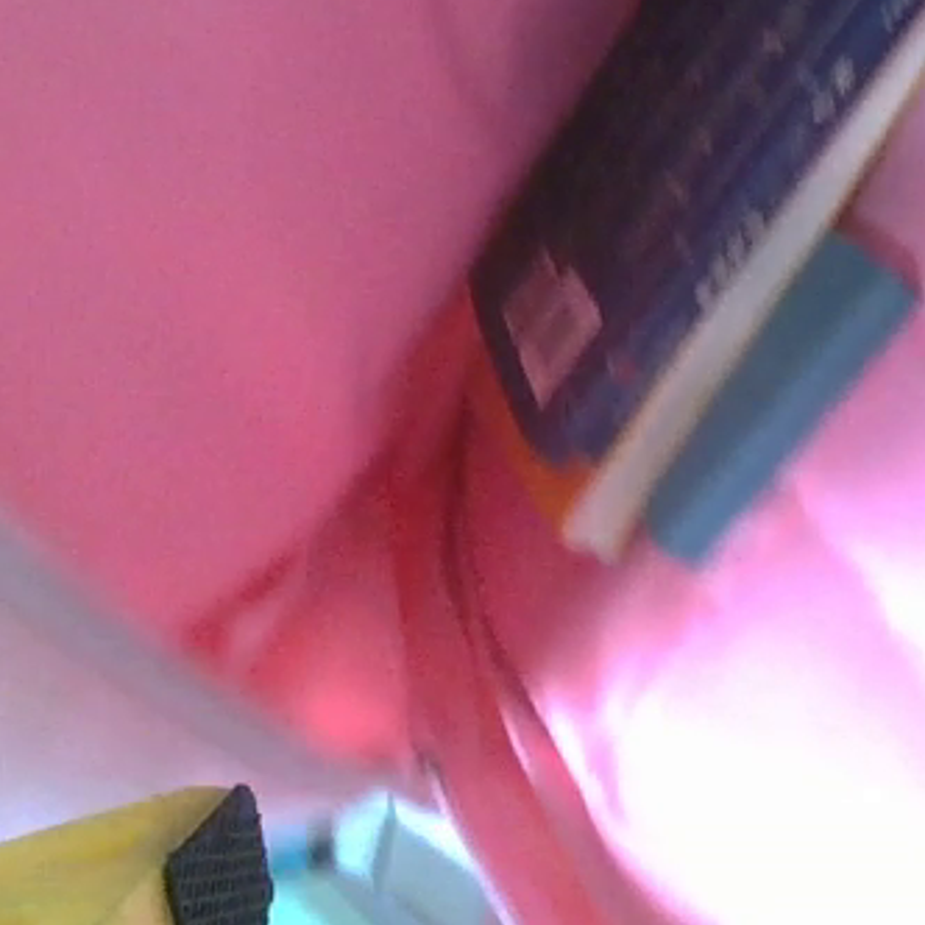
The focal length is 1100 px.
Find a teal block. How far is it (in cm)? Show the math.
Location: (778, 410)
Opposite edges: (731, 374), (814, 431)
Apparent span = √((814 - 731)² + (431 - 374)²) = 101 px
Actual span ≈ 2.6 cm
Distance from the camera = focal length · actual span / apparent span = 1100 · 2.6 / 101 = 28.3 cm
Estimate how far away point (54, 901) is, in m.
0.070
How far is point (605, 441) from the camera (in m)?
0.287
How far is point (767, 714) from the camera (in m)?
0.253
